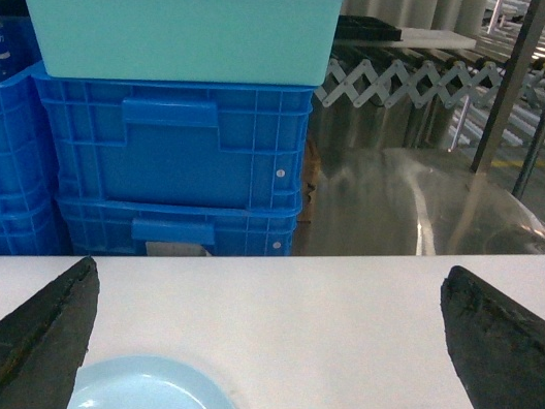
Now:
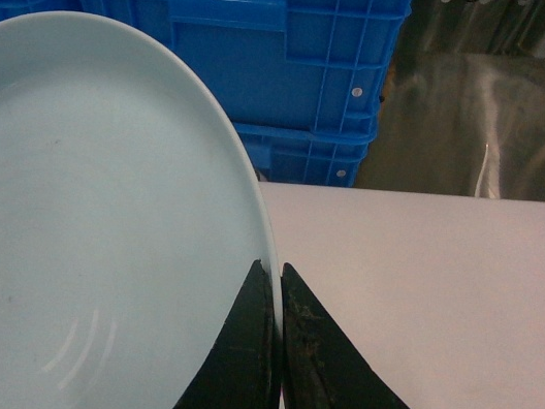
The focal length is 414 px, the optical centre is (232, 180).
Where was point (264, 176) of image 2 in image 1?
[209, 252]
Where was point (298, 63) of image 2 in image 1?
[230, 152]
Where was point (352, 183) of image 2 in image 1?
[288, 253]
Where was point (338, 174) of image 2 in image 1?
[274, 245]
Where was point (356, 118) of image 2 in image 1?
[283, 195]
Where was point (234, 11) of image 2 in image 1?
[175, 113]
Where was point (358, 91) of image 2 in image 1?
[281, 172]
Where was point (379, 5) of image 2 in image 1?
[287, 105]
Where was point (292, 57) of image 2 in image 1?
[225, 147]
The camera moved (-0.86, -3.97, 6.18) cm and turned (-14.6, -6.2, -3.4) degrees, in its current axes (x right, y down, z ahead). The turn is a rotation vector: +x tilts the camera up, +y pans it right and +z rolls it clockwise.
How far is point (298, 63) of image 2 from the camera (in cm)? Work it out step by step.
Same point in image 1: (230, 152)
Lens distortion: small
With the camera's turn undone = (230, 152) rotated by (14.6, 6.2, 3.4) degrees = (281, 43)
Parallax in y = 43 - 63 = -20 px
Pixels from centre = 43 - 180 = -137 px
Depth = (focal length × move down - pixels from centre × move ahead) / parallax = (414 × (-3.97) - (-137) × 6.18) / (-20) = (-1643.58 - (-846.66)) / (-20) = -796.92 / (-20) = 39.8 cm
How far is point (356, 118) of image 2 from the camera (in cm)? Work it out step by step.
Same point in image 1: (283, 195)
Lens distortion: small
With the camera's turn undone = (283, 195) rotated by (14.6, 6.2, 3.4) degrees = (333, 92)
Parallax in y = 92 - 118 = -26 px
Pixels from centre = 92 - 180 = -88 px
Depth = (focal length × move down - pixels from centre × move ahead) / parallax = (414 × (-3.97) - (-88) × 6.18) / (-26) = (-1643.58 - (-543.84)) / (-26) = -1099.74 / (-26) = 42.3 cm
